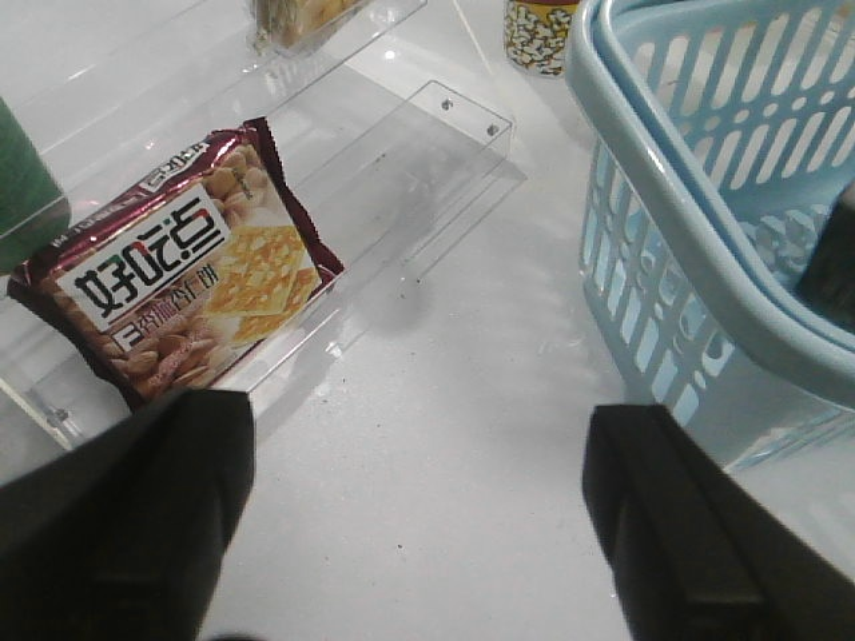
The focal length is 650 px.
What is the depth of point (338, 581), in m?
0.337
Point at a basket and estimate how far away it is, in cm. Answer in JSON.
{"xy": [714, 100], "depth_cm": 37.7}
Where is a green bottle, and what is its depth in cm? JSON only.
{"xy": [34, 206], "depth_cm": 31.1}
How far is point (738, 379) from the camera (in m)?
0.270
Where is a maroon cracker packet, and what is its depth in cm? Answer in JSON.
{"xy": [164, 286], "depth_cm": 32.8}
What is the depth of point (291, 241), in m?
0.378
